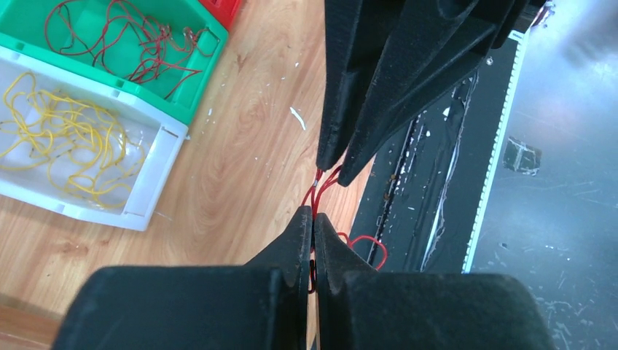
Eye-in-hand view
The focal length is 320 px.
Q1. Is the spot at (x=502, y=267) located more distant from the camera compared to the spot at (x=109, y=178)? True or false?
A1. True.

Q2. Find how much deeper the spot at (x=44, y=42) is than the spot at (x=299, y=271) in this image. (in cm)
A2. The spot at (x=44, y=42) is 24.8 cm farther back.

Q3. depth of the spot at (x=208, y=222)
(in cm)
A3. The camera is 36.2 cm from the spot at (x=208, y=222).

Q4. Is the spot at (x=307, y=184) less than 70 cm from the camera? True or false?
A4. True.

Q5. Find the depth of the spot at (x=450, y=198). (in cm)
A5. It's about 41.5 cm away.

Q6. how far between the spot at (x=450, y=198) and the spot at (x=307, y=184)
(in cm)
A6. Approximately 19.1 cm.

